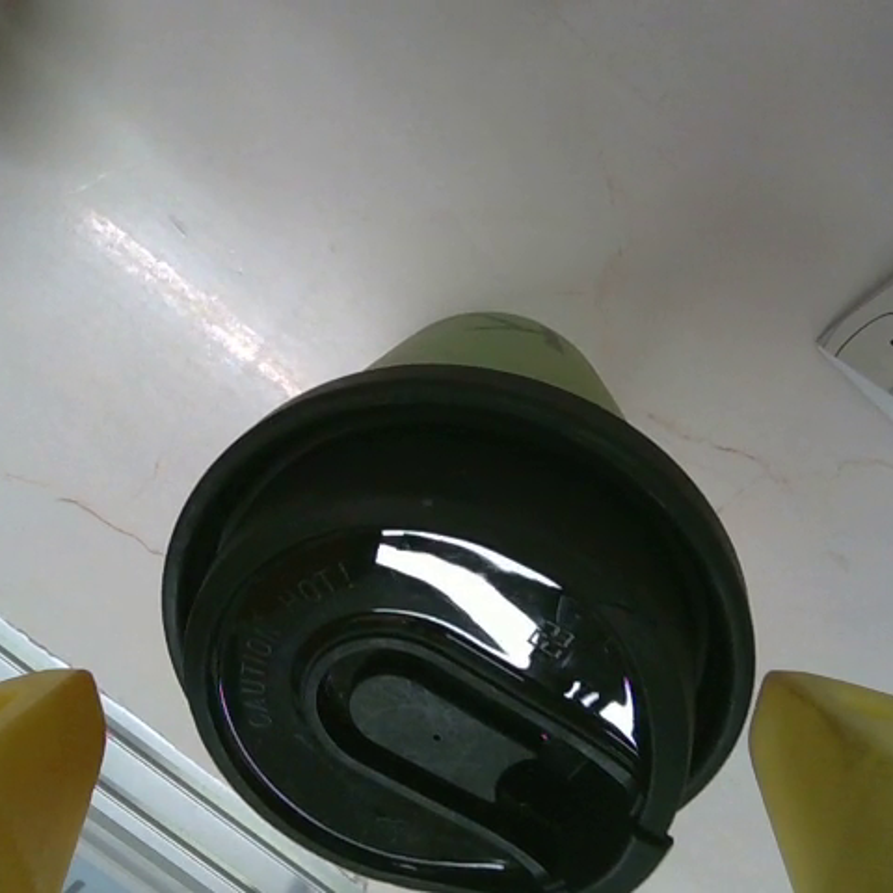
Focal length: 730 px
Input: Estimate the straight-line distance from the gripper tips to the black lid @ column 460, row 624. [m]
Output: Approximately 0.012 m.
